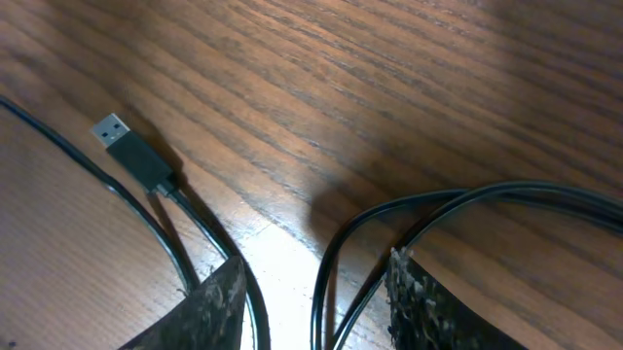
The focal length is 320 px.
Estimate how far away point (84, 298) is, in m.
0.152
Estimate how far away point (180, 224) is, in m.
0.140
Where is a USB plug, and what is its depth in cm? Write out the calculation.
Pixel: (130, 151)
Edge pixels: (101, 121), (171, 191)
Size in the image = √((171 − 101)² + (191 − 121)²) = 99 px
Real size ≈ 4.4 cm
Depth = focal length × real size / size in the image = 320 × 4.4 / 99 = 14.2 cm
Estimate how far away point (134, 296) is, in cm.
14.5
